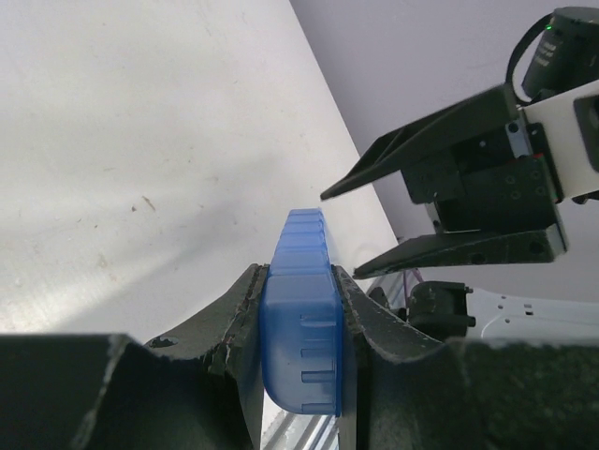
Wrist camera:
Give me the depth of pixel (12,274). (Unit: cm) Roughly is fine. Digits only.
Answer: 22
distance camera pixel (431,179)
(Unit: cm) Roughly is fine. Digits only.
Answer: 25
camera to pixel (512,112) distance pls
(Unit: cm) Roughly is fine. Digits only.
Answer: 19
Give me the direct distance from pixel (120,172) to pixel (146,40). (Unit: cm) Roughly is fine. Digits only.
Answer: 16
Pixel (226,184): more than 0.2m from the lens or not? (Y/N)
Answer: Y
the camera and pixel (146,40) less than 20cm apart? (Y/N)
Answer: N
